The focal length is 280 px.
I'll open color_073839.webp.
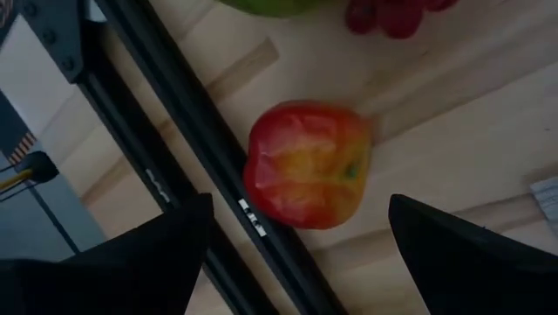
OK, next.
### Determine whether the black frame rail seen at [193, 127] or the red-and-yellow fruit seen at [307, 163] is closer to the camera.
The red-and-yellow fruit

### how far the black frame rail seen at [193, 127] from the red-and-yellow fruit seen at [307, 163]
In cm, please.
Approx. 8.9 cm

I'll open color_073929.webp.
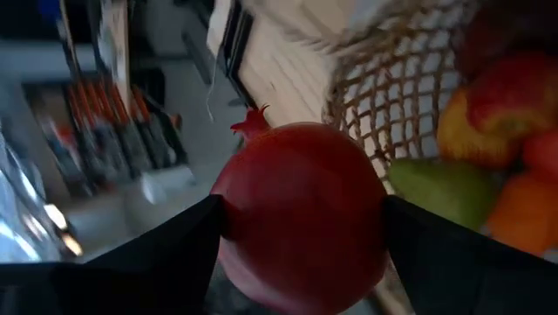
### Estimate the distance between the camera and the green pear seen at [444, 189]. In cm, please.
Approx. 24.6 cm

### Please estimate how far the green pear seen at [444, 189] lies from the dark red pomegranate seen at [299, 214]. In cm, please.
Approx. 20.6 cm

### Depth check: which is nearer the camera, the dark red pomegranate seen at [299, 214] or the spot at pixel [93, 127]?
The dark red pomegranate seen at [299, 214]

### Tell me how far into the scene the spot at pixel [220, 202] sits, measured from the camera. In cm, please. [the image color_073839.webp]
Approx. 20.8 cm

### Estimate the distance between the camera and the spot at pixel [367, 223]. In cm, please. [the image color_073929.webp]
Approx. 9.6 cm

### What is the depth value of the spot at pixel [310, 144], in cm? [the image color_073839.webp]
Approx. 12.3 cm

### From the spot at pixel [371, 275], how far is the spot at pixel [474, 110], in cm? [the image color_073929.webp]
Approx. 21.2 cm

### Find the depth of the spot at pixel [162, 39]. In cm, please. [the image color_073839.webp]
Approx. 17.6 cm

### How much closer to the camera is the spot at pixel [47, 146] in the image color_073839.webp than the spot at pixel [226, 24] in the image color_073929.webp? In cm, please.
42.9 cm

